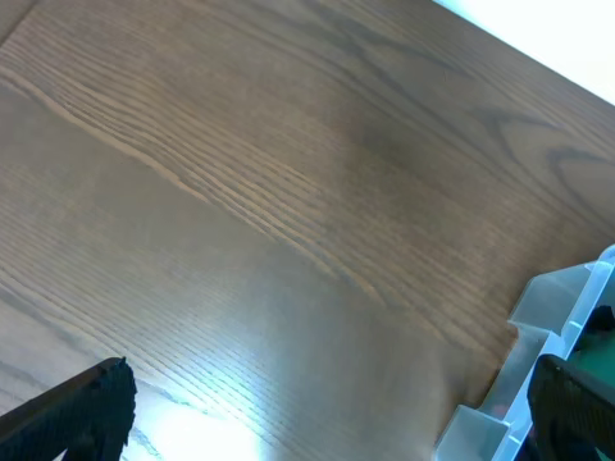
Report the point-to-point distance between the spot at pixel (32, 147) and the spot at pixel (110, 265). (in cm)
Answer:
They're about 15.8cm apart.
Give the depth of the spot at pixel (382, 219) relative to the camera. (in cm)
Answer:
Roughly 46.1cm.
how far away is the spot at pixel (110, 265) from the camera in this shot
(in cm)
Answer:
It's roughly 44.4cm from the lens.
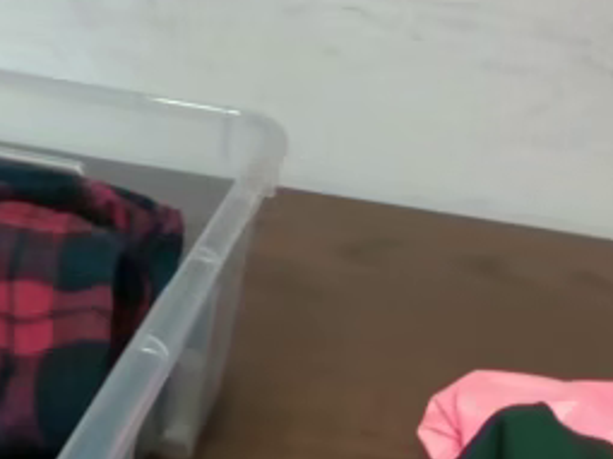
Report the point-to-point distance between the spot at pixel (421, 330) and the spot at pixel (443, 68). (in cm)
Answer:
They're about 21.7cm apart.
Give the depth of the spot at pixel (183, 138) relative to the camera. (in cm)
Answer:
Roughly 35.9cm.
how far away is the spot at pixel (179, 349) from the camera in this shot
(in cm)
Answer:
It's roughly 19.4cm from the lens.
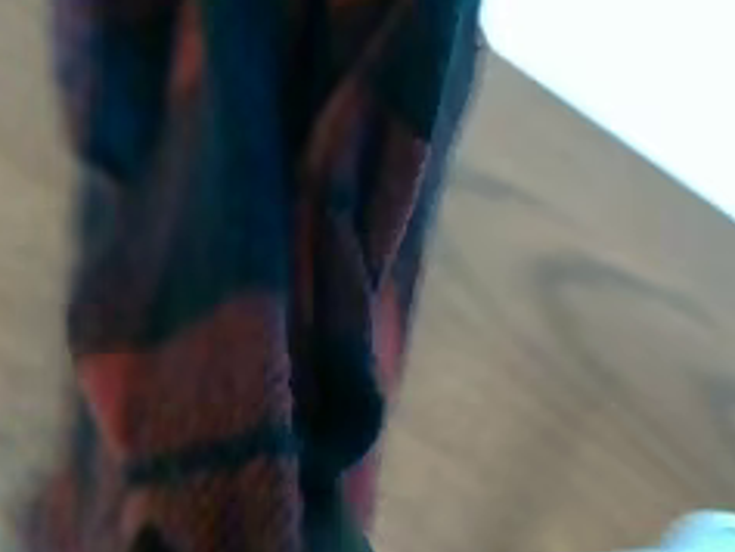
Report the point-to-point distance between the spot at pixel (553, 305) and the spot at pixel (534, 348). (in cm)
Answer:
They're about 2.6cm apart.
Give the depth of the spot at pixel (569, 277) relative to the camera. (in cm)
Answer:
Roughly 54.2cm.
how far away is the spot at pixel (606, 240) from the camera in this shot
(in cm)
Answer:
It's roughly 55.8cm from the lens.
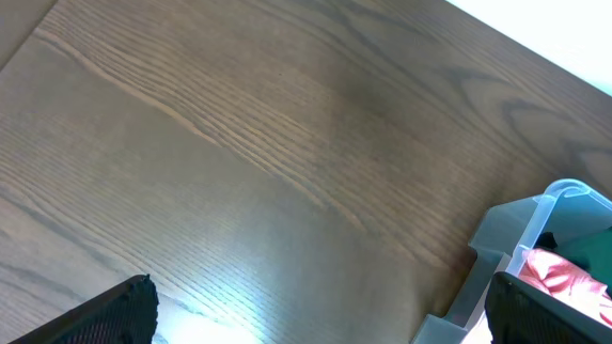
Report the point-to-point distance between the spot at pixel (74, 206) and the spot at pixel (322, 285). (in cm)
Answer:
They're about 32.5cm apart.
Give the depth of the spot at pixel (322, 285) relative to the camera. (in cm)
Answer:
Roughly 44.1cm.
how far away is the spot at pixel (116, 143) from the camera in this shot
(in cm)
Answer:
It's roughly 44.6cm from the lens.
